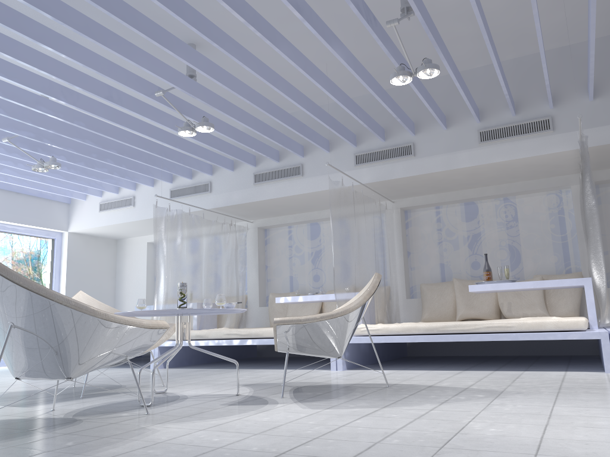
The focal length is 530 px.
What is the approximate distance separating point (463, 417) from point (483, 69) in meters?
4.34

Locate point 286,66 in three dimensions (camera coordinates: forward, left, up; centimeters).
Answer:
(549, 20, 169)

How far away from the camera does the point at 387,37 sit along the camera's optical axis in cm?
405

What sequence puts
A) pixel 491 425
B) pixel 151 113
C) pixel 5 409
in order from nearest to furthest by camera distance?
pixel 491 425, pixel 5 409, pixel 151 113

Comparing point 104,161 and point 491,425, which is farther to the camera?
point 104,161

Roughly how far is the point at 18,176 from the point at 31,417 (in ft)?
16.6

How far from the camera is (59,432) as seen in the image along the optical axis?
2288 mm

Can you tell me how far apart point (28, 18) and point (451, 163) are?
4078 millimetres

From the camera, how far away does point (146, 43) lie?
4.97m

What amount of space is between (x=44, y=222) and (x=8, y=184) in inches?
30.2

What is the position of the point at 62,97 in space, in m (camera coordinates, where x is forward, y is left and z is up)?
(4.70, 2.16, 1.17)

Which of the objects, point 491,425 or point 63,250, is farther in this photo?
point 63,250

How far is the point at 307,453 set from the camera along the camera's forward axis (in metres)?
1.76

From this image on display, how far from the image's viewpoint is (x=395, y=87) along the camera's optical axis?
6.07m

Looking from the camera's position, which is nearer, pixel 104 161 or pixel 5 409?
pixel 5 409

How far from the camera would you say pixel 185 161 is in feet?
21.9

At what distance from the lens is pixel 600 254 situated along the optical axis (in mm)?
4078

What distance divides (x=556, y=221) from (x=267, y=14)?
405cm

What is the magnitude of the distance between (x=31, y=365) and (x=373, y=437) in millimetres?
1614

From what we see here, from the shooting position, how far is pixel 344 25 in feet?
15.7

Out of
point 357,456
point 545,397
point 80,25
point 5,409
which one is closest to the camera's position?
point 357,456

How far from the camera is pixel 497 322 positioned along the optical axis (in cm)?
428

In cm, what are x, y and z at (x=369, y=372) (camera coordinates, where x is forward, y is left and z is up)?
(453, -55, -124)
